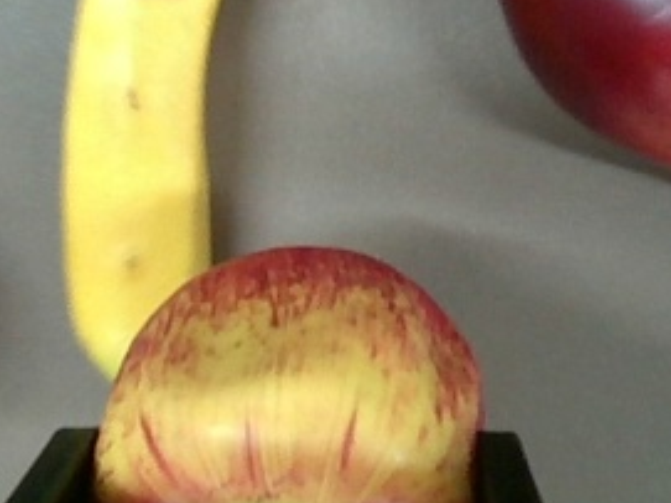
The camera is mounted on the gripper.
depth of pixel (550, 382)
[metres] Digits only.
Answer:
0.263
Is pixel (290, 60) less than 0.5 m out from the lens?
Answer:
yes
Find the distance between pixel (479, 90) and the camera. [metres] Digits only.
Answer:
0.247
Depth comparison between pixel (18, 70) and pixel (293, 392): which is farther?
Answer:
pixel (18, 70)
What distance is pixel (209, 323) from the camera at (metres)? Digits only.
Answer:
0.153
